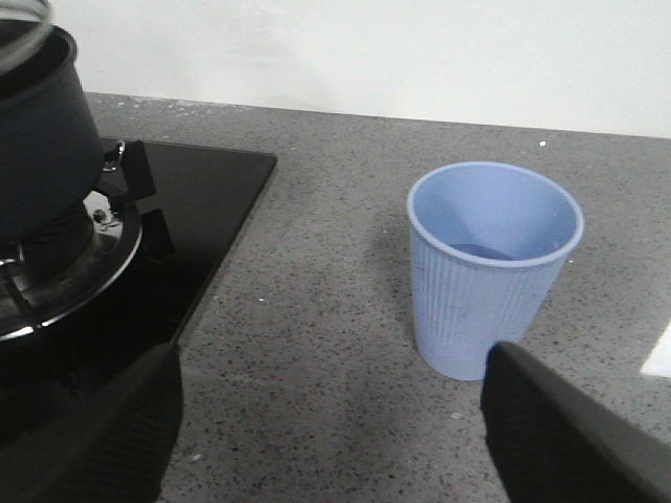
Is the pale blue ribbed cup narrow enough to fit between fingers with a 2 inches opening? no
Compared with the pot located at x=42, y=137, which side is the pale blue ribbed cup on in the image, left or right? right
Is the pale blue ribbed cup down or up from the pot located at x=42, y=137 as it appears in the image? down
